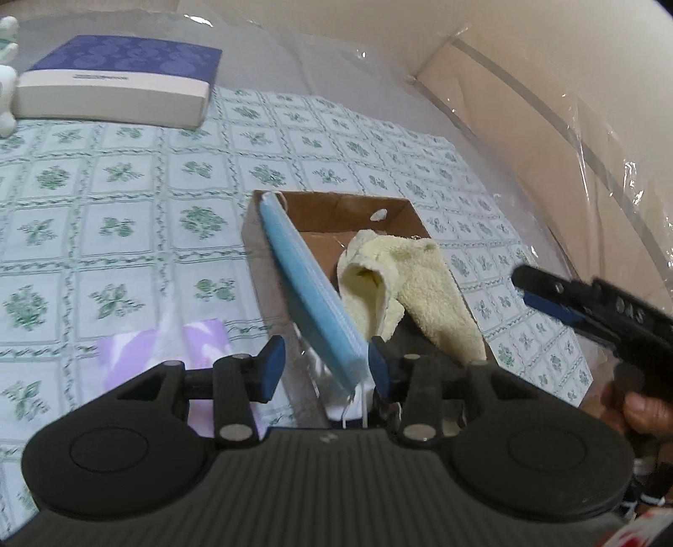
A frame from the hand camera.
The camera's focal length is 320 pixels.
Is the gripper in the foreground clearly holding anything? Nothing it clearly holds
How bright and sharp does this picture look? The picture is fairly evenly lit but a little soft and grainy.
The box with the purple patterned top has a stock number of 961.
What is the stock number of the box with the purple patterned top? Its stock number is 961.
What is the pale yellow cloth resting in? The pale yellow cloth is in the open brown box.
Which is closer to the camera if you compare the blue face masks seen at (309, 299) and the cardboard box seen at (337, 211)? The nearer one is the blue face masks.
